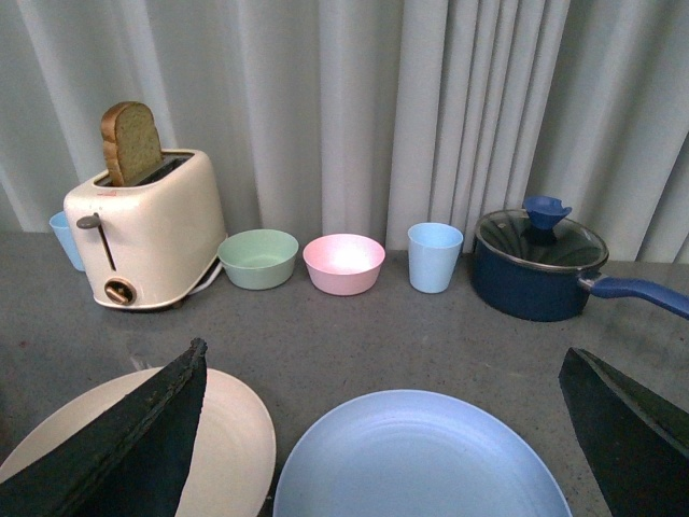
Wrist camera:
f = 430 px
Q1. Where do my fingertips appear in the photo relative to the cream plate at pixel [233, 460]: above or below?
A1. In the photo, the fingertips are above the cream plate at pixel [233, 460].

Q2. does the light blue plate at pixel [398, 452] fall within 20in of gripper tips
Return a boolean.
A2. true

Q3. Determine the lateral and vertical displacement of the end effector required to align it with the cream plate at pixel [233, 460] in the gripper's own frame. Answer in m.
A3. To center the cream plate at pixel [233, 460] on the tool axis, the gripper moves 0.107m to the left and 0.269m down.

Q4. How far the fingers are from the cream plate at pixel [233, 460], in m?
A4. Distance from the claw tips to the cream plate at pixel [233, 460] is estimated at 0.332m.

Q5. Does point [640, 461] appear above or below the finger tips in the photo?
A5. In the photo, point [640, 461] is below the finger tips.

